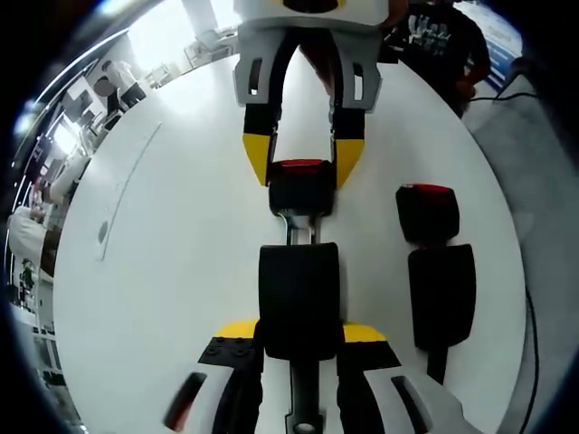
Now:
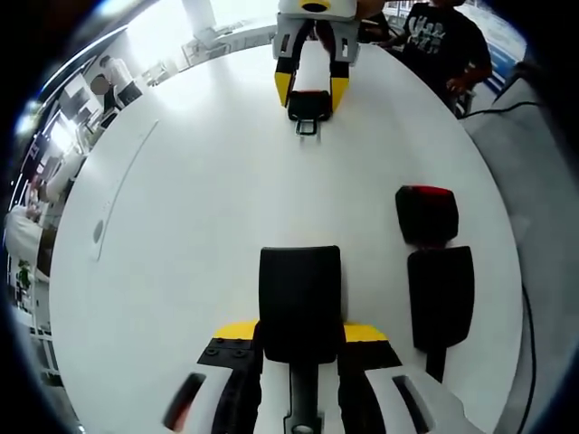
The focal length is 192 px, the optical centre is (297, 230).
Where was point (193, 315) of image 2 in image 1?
[195, 313]
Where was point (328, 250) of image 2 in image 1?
[326, 248]
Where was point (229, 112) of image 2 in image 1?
[231, 114]
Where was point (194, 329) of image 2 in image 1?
[197, 327]
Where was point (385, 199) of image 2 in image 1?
[386, 198]
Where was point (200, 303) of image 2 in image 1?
[203, 301]
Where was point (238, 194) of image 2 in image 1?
[240, 195]
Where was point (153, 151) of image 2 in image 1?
[157, 153]
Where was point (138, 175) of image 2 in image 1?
[142, 177]
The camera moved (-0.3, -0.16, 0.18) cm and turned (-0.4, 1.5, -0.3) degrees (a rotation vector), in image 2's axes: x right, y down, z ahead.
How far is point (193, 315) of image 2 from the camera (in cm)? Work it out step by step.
Match in image 1: (195, 313)
Lens distortion: too large to triangulate
Depth: about 12.9 cm
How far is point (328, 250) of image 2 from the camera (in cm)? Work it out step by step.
Match in image 1: (326, 248)
Lens distortion: small
With the camera's turn undone = (326, 248) rotated by (0.4, -1.5, 0.3) degrees = (321, 247)
Shift in x = 321 - 328 = -7 px, too small to triangulate
Depth: about 10.8 cm
